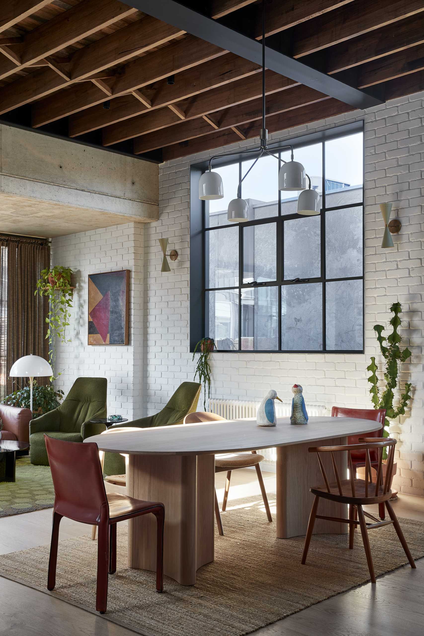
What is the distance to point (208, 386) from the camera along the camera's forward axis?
6.84 metres

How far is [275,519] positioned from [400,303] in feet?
6.84

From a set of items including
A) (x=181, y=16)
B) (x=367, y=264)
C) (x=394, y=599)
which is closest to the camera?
(x=394, y=599)

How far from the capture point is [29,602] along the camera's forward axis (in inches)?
119

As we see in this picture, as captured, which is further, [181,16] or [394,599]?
[181,16]

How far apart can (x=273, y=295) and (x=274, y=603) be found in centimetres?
382

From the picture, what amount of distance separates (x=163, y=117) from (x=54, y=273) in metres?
2.82

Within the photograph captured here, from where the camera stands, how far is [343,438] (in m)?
4.10

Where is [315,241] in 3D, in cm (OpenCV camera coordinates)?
(100, -74, 618)

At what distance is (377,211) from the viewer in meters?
5.54

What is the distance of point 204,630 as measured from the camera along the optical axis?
2721mm

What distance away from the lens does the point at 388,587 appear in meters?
3.22

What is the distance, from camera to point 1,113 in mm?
5809

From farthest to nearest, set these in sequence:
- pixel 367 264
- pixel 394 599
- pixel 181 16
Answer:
pixel 367 264 → pixel 181 16 → pixel 394 599

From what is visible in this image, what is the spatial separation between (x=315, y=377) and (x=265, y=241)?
61.5 inches

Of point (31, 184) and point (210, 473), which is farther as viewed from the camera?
point (31, 184)

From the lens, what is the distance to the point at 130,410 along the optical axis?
7.38m

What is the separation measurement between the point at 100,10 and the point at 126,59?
479mm

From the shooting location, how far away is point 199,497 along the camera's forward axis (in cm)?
350

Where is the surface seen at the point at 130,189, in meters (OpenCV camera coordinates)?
(-0.90, -1.42, 7.09)

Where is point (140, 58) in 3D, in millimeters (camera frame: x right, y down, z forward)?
(-574, -2090, 5137)

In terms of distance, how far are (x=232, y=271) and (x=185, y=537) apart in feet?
13.1

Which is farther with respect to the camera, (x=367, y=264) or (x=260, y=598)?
(x=367, y=264)
